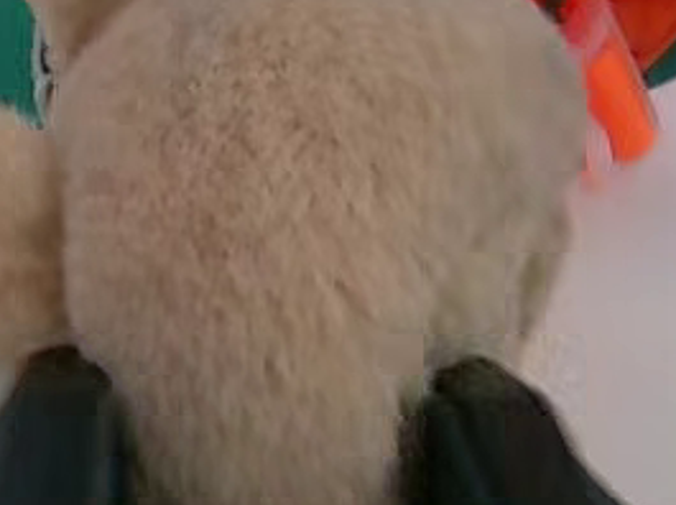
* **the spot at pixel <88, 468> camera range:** 6.6 centimeters
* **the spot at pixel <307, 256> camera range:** 7.7 centimeters
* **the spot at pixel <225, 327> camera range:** 7.6 centimeters
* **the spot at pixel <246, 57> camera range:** 8.2 centimeters
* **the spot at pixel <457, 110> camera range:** 8.4 centimeters
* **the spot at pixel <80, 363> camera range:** 7.9 centimeters
